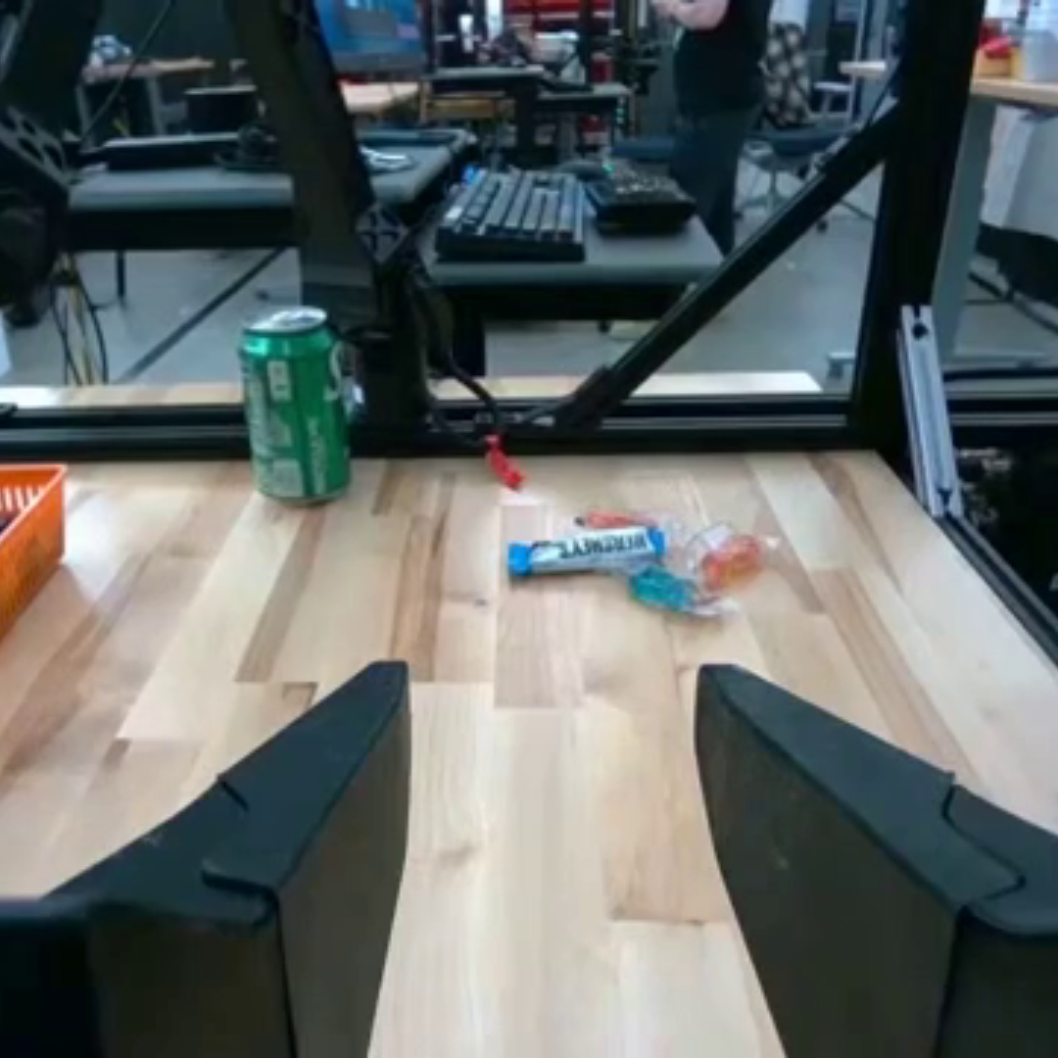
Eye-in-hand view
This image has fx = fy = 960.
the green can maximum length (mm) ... 124
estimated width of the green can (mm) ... 63
